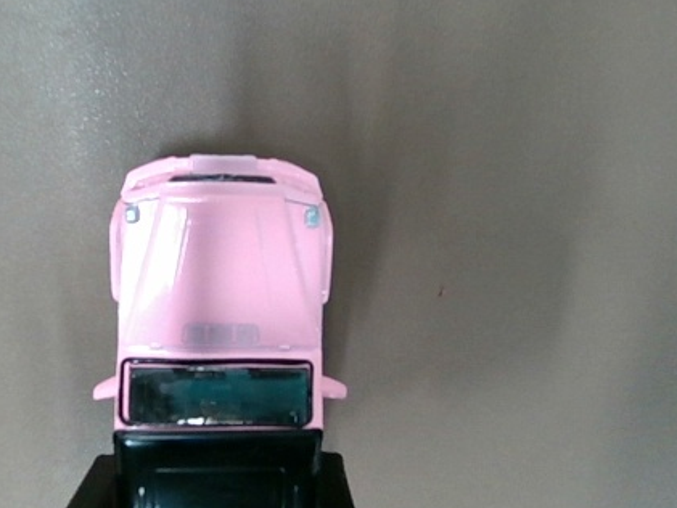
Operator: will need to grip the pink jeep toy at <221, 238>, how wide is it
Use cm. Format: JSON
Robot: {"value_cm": 4.7}
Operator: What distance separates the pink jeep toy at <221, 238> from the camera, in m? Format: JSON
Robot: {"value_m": 0.131}
